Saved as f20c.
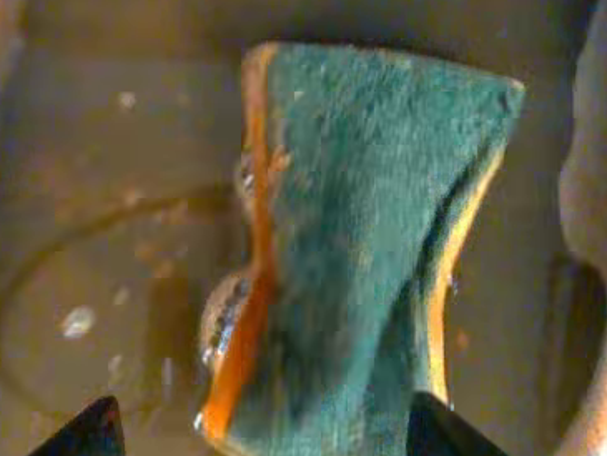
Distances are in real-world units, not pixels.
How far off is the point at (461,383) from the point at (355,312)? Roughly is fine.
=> About 40 mm.
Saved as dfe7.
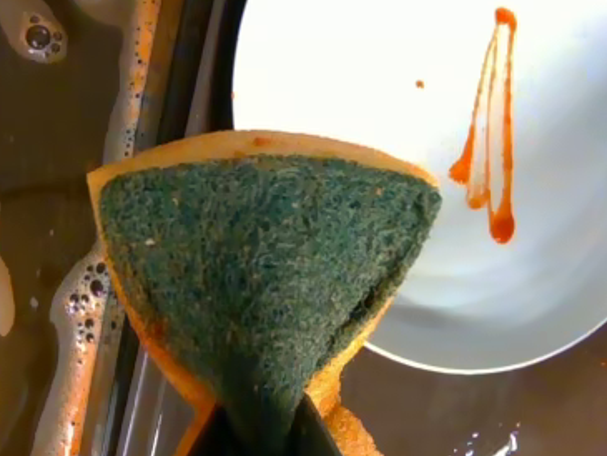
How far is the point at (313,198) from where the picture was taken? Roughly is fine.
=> About 85 mm.
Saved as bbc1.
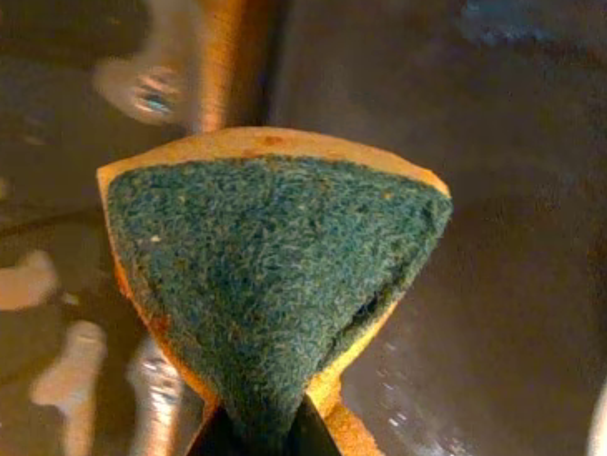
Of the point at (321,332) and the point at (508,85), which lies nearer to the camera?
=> The point at (321,332).
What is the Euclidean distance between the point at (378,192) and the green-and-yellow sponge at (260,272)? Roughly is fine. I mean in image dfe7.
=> About 24 mm.
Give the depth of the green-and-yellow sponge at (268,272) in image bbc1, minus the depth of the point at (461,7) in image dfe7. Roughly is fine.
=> -124 mm.
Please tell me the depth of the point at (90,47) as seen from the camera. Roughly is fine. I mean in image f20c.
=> About 131 mm.
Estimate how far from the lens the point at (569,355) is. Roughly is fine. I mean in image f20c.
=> About 142 mm.
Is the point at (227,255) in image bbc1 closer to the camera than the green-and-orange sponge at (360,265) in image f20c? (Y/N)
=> Y.
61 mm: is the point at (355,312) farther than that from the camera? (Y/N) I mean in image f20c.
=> Y.
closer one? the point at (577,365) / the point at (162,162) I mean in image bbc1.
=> The point at (162,162).
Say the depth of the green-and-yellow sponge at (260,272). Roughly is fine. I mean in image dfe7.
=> About 82 mm.
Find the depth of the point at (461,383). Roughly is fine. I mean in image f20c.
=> About 141 mm.
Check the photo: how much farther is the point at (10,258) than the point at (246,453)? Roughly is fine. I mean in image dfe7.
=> About 83 mm.
